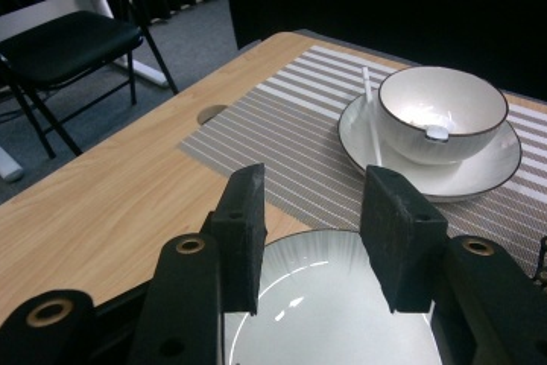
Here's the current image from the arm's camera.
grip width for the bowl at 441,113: 11.2 cm.
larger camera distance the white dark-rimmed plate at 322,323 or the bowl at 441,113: The bowl.
